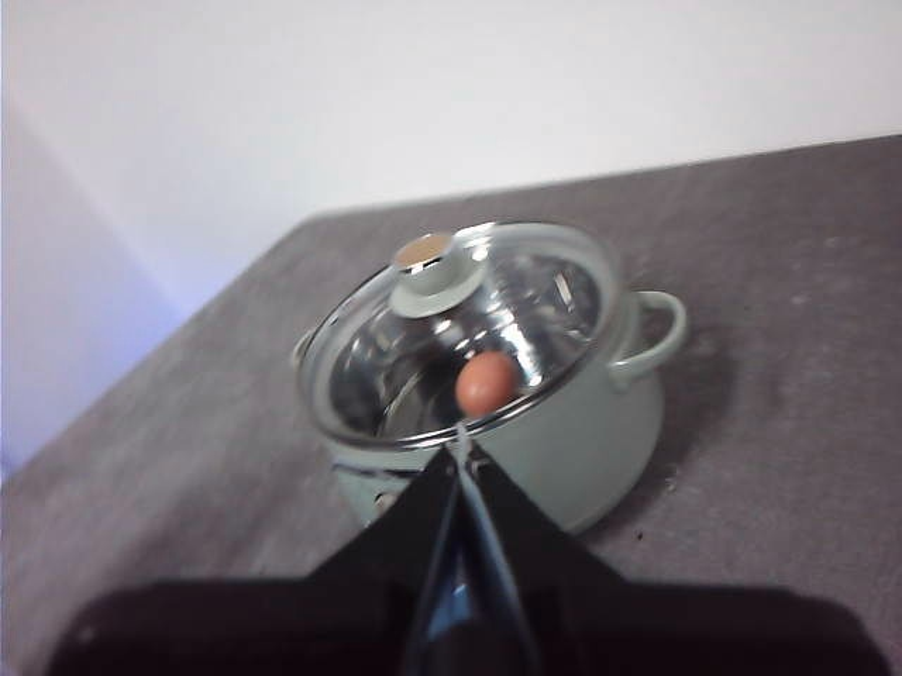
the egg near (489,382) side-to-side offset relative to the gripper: 0.021m right
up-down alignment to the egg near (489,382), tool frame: 0.125m down
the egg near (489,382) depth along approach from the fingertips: 0.301m
